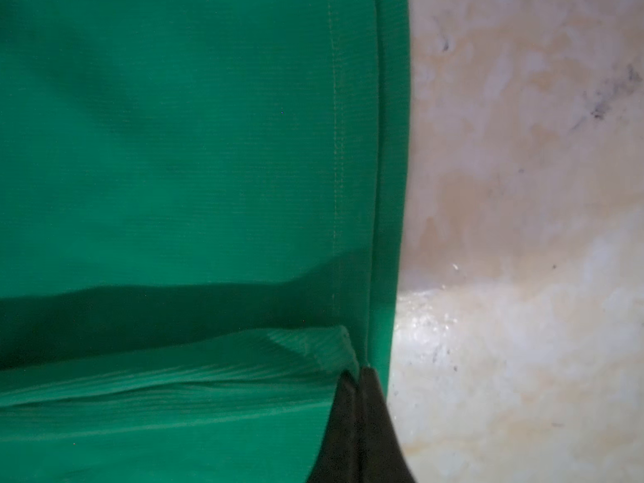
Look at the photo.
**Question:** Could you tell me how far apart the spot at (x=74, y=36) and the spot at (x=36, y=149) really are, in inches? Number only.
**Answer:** 1.6

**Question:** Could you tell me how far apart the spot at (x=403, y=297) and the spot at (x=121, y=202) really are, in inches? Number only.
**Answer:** 4.5

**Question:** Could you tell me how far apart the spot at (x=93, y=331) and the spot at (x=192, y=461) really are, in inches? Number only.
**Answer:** 2.8

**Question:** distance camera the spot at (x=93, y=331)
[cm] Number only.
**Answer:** 12.8

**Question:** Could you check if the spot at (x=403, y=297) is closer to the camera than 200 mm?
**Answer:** Yes.

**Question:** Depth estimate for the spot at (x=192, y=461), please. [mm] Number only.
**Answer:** 141

